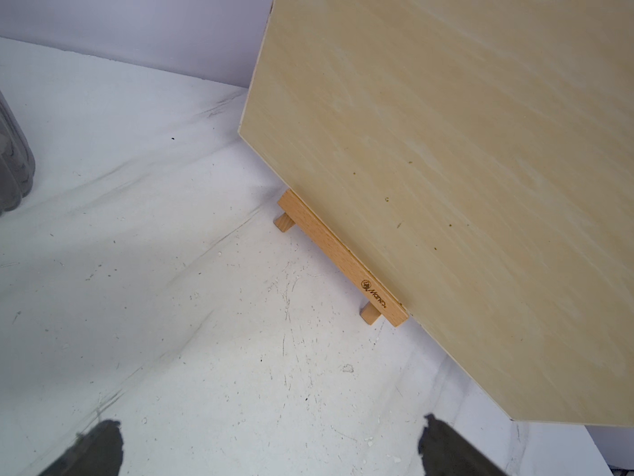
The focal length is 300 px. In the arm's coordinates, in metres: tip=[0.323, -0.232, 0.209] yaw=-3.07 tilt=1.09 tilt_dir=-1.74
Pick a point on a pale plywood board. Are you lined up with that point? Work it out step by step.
Pale plywood board: pixel (492, 141)
Where the gripper would land, going straight down: (177, 460)
Gap right in the picture ≈ 0.138 m
Gap up in the picture ≈ 0.165 m
Picture right, in the arm's axes = (cos(yaw), sin(yaw)) = (cos(-3.07), sin(-3.07)) = (-0.997, -0.072)
Picture up, in the arm's axes = (-sin(yaw), cos(yaw)) = (0.072, -0.997)
Move = gap right × picture right + gap up × picture up = 0.138 × (-0.997, -0.072) + 0.165 × (0.072, -0.997) = (-0.126, -0.174) m
New position = tip + move = (0.323, -0.232) + (-0.126, -0.174) = (0.197, -0.406) m
Length of the move = √((-0.126)² + (-0.174)²) = 0.215 m
Lined up (within 0.02 m)? 0.215 ≥ 0.02, so no
